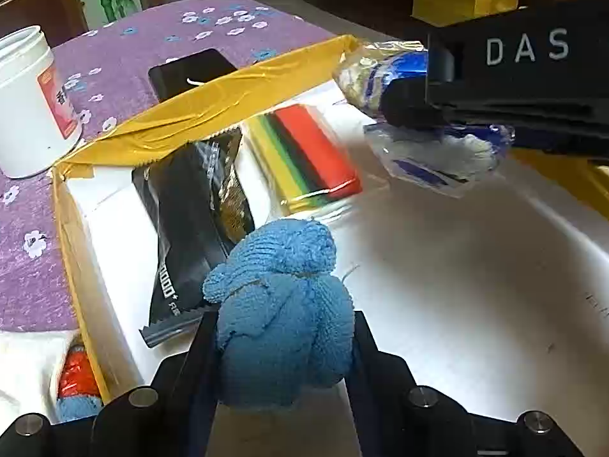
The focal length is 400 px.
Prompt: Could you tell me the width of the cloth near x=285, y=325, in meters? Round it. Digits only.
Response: 0.04

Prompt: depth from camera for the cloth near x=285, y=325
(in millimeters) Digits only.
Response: 94

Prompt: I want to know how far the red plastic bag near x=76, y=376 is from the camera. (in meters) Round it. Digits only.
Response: 0.13

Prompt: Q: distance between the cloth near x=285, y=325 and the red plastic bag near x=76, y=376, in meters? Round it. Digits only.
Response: 0.10

